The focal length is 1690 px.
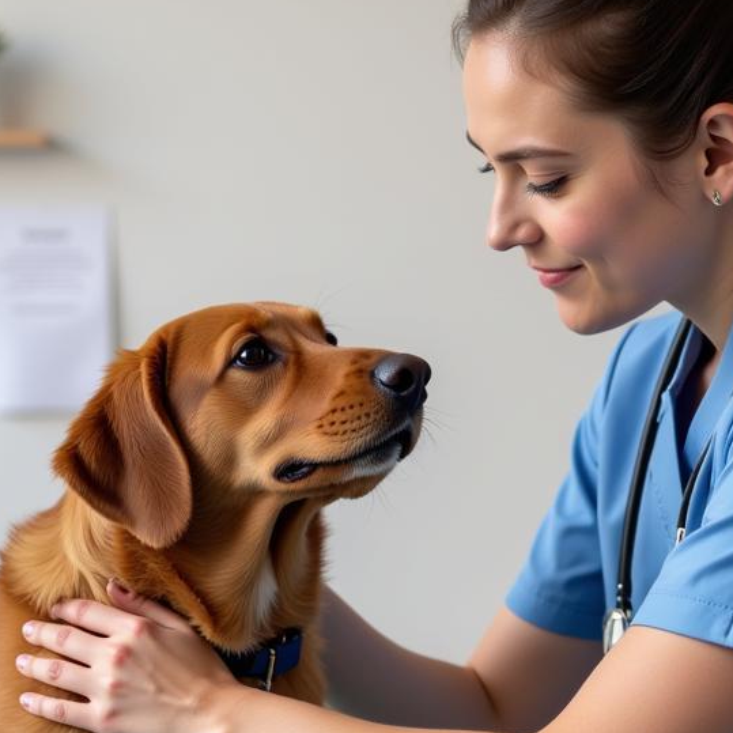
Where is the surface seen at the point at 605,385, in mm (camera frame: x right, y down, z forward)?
(222, 18, 1575)

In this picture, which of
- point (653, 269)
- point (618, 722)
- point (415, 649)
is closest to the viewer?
point (618, 722)

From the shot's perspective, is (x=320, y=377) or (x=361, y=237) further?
(x=361, y=237)

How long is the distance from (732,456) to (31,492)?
212 centimetres

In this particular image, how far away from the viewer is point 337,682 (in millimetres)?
1572

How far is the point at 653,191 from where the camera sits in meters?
1.28

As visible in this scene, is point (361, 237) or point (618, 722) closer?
point (618, 722)

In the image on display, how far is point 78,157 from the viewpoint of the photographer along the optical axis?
10.3ft

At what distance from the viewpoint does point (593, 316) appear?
4.46ft

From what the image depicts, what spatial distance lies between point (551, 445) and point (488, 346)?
22cm

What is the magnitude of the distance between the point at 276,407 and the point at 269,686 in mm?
226

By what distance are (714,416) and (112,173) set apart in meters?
1.96

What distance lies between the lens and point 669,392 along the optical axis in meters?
1.47

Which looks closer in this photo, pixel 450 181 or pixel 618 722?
pixel 618 722

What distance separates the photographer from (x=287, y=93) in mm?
3163

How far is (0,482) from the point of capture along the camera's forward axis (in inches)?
124

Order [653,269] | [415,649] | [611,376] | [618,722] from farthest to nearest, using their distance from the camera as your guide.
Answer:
[415,649], [611,376], [653,269], [618,722]

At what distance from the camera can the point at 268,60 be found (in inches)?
124

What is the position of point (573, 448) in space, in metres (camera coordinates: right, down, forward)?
(0.20, 0.08, 1.61)

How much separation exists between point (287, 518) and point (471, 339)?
5.87 ft

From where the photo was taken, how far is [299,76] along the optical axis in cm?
316

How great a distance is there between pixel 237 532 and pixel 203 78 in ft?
6.29

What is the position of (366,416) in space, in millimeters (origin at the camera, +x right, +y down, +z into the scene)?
(0, 40, 1337)
